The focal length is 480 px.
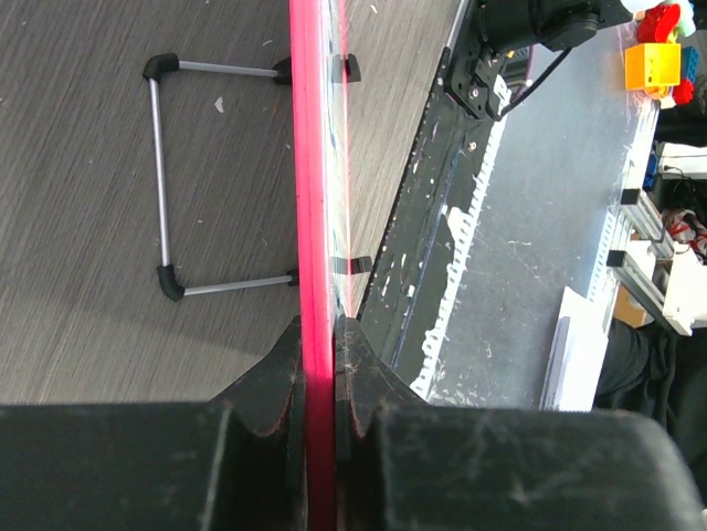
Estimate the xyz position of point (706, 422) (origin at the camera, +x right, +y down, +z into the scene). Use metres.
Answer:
(0.707, 0.314, 0.988)

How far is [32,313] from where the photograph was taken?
0.858 feet

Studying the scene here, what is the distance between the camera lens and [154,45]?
297 mm

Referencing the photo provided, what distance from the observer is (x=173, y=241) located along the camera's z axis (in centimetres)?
31.6

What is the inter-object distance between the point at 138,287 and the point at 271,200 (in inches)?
4.64

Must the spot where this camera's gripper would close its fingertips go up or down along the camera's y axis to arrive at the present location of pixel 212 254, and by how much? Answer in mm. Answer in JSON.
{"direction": "up", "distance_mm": 26}

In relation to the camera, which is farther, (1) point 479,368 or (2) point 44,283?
(1) point 479,368

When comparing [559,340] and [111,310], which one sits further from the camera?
[559,340]

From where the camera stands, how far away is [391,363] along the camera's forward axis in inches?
18.61

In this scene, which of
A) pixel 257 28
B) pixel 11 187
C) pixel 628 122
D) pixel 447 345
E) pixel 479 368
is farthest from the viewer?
pixel 628 122

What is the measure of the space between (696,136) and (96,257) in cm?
341.1

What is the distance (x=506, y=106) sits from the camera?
562mm

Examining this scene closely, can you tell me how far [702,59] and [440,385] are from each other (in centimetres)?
435.9

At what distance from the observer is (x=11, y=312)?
0.255 meters

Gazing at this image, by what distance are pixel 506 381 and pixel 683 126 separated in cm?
291.1

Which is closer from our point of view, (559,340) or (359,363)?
(359,363)

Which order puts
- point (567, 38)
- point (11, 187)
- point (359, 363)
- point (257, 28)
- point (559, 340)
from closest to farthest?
point (359, 363) < point (11, 187) < point (257, 28) < point (567, 38) < point (559, 340)

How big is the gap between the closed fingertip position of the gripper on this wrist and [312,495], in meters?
0.063

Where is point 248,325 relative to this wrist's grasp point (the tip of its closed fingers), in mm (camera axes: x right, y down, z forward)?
(-70, 27, 211)

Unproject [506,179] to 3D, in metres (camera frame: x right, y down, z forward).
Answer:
(0.184, -0.103, 0.588)

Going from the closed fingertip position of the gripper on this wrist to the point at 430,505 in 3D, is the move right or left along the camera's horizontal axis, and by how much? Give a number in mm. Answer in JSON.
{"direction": "right", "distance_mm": 16}

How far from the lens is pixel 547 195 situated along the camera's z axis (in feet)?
2.168

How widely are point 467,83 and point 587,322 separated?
0.432 meters

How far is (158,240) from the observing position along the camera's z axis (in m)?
0.309

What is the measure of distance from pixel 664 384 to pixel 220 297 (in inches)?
42.15

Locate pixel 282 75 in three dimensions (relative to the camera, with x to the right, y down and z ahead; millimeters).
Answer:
(-55, -145, 362)

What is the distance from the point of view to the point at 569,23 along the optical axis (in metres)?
0.438
